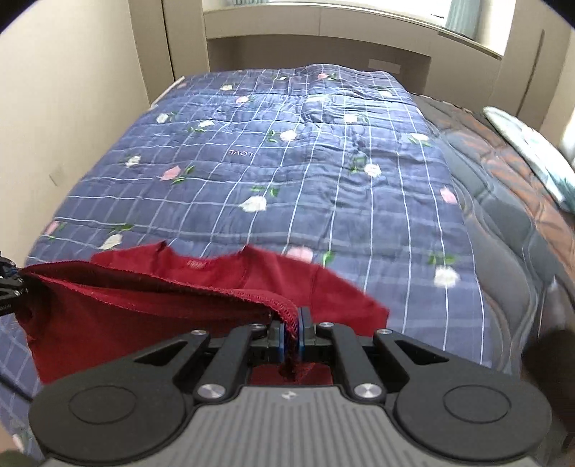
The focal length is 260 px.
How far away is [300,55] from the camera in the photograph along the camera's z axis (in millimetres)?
1546

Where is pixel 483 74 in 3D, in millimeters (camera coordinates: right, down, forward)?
(1178, -1073, 1037)

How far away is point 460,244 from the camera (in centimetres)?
41.6

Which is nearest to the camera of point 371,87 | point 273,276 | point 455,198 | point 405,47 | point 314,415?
point 314,415

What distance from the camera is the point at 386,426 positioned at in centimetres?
4.4

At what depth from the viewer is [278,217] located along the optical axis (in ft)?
1.491

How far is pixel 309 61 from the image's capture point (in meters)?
1.580

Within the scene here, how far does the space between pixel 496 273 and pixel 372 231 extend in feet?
0.949

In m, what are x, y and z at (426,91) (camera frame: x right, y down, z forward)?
(0.831, -0.972, 1.270)

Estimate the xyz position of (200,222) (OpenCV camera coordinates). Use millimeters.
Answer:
(-163, -49, 461)

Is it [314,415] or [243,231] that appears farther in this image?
[243,231]

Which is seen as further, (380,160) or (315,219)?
(380,160)

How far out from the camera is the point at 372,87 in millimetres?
816

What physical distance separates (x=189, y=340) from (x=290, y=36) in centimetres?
202.8

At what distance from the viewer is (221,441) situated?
0.132ft

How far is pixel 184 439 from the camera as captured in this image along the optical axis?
39 millimetres

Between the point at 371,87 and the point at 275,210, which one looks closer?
the point at 275,210

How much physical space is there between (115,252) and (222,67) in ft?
5.597

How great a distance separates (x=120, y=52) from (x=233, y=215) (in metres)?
1.692

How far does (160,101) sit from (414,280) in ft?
3.437

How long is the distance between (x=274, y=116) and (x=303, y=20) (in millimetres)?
979

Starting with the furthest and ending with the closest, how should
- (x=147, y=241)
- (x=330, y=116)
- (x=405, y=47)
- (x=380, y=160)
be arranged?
(x=405, y=47) > (x=330, y=116) > (x=380, y=160) > (x=147, y=241)

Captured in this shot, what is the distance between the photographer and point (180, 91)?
33.96 inches
